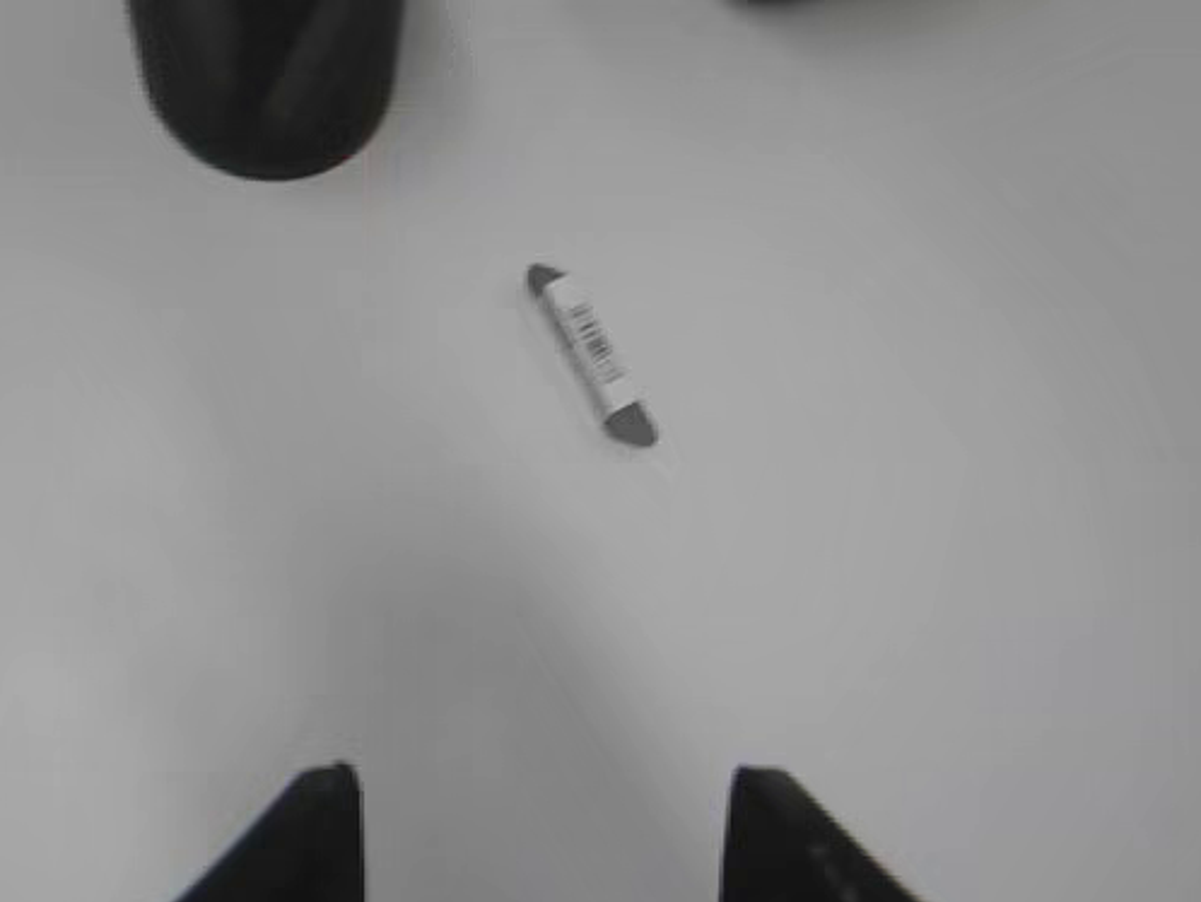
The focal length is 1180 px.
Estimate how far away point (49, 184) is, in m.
0.348
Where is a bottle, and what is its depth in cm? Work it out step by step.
Pixel: (271, 90)
Endpoints: (148, 90), (389, 90)
Size in the image = 389 - 148 = 241 px
Real size ≈ 6.9 cm
Distance = focal length · real size / size in the image = 1180 · 6.9 / 241 = 33.8 cm
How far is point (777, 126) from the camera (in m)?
0.396
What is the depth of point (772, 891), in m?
0.098
